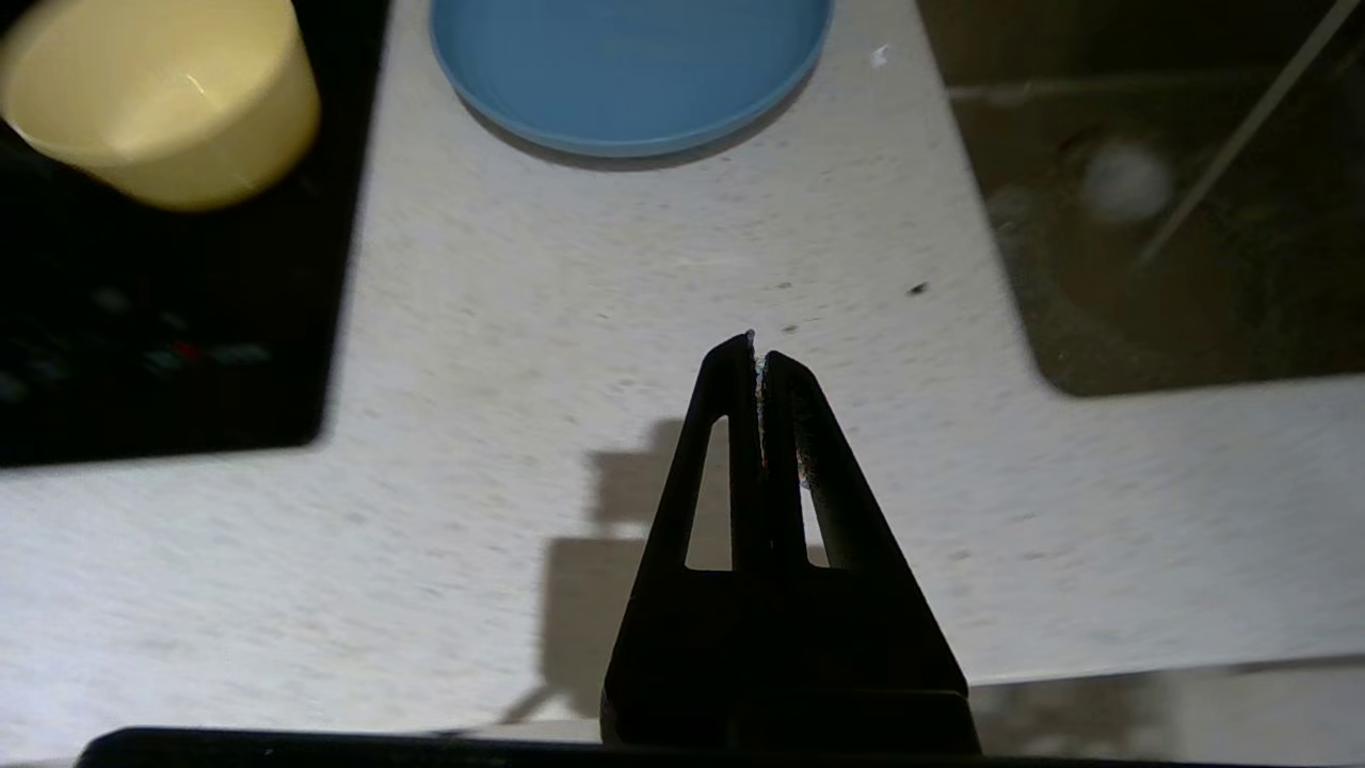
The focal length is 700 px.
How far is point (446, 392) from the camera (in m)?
0.289
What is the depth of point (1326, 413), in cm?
27.2
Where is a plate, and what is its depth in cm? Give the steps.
Position in the image: (629, 64)
Endpoints: (448, 80), (806, 80)
Size in pixels = 806 - 448 = 358 px
Real size ~ 16.9 cm
Depth = focal length * real size / size in pixels = 700 * 16.9 / 358 = 33.0 cm
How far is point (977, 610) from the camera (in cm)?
24.6
